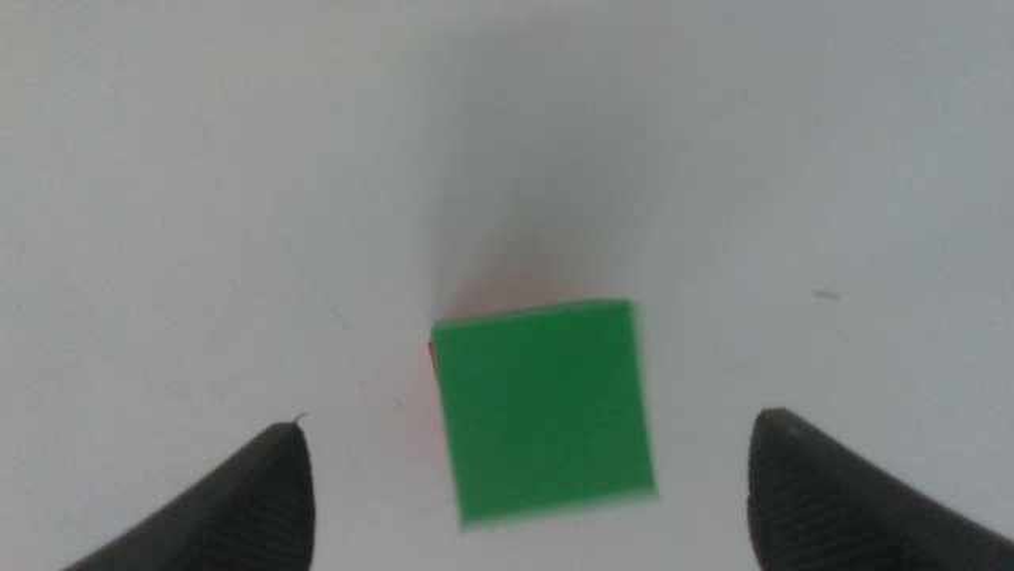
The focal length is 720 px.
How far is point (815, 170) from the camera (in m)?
0.279
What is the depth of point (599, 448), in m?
0.171
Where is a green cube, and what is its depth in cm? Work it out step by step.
Pixel: (536, 365)
Edge pixels: (529, 309), (558, 505)
Span in the image = sqrt((558 - 529)**2 + (505 - 309)**2) = 198 px
Physical span ~ 4.7 cm
Distance = focal length * physical span / span in the image = 720 * 4.7 / 198 = 17.1 cm
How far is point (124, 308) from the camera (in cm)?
26.1
